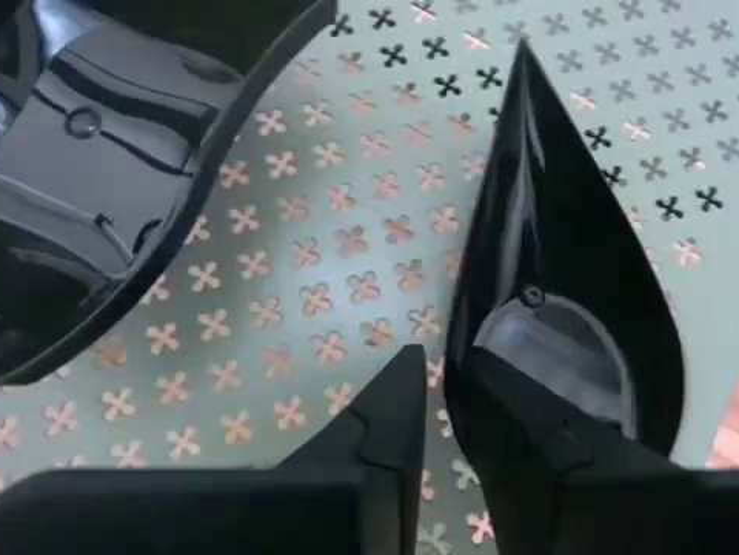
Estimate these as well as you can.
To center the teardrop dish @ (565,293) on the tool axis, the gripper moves 2.6 cm right and 1.6 cm up.
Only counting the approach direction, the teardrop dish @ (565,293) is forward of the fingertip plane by 0.7 cm.
